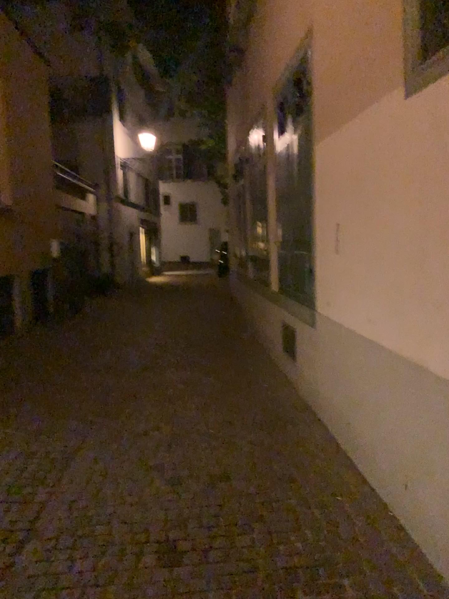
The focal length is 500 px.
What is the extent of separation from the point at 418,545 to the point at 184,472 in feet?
4.83

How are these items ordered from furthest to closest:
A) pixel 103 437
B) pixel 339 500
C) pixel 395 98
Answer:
1. pixel 103 437
2. pixel 339 500
3. pixel 395 98

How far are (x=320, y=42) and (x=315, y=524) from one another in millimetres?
3027

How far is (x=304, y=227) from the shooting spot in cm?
429

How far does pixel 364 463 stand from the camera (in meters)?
2.95

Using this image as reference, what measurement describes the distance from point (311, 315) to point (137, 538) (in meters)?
2.42

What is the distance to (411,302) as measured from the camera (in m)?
2.23

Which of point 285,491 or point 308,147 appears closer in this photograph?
point 285,491

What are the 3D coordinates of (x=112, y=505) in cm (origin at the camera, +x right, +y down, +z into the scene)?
(-64, 122, 287)

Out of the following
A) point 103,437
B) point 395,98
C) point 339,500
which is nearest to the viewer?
point 395,98

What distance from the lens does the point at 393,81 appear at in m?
2.31

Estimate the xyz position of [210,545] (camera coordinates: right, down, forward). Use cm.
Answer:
(-6, 124, 245)

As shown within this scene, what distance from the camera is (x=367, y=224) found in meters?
2.70

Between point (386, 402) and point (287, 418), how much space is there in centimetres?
157

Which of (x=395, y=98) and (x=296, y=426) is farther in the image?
(x=296, y=426)

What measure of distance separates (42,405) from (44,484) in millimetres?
1506

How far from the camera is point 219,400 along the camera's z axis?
4.54 meters

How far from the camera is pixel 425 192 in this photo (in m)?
2.06

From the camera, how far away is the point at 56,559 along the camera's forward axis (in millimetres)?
2424

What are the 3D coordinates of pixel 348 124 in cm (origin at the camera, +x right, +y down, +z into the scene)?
(73, -99, 293)

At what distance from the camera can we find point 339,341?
333 cm

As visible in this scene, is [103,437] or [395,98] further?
[103,437]

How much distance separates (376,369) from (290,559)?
40.7 inches
